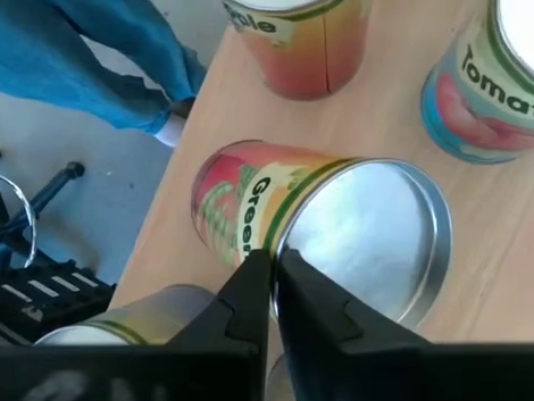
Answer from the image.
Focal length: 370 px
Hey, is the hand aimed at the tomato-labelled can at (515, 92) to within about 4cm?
No.
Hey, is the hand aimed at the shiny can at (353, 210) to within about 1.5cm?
No.
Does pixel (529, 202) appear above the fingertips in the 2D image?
Yes.
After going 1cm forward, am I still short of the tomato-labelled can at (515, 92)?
Yes.
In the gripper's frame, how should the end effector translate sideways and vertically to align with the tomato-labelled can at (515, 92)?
7.8cm to the right; 4.7cm up.
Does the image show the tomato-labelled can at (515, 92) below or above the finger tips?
Above.
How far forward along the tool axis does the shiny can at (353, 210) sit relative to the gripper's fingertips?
1.9cm.
